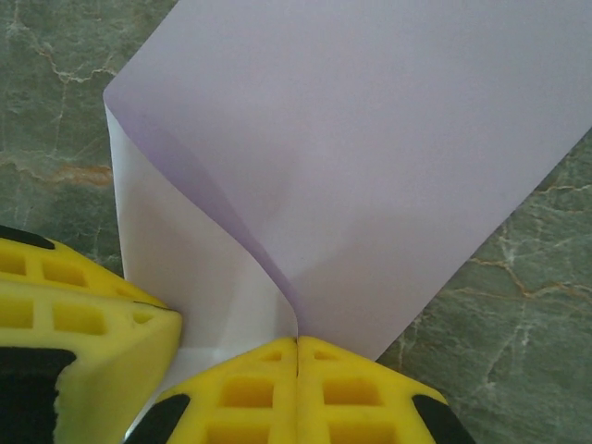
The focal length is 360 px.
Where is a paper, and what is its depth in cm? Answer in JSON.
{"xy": [358, 138], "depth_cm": 9.2}
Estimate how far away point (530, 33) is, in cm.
8.5
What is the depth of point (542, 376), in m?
0.08
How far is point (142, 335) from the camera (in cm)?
7.9
